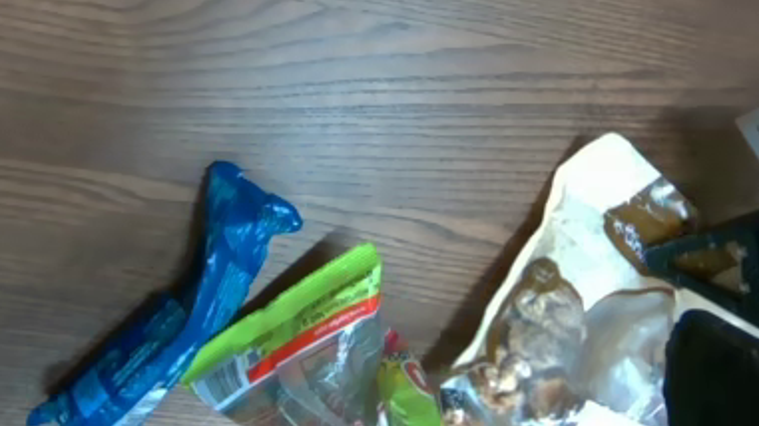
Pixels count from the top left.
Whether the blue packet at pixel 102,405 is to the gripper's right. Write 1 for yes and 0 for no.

0

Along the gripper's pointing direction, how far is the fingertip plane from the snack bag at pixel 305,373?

0.179 m.

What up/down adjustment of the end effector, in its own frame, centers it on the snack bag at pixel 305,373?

0.202 m down.

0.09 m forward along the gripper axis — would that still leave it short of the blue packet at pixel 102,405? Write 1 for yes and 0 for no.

1

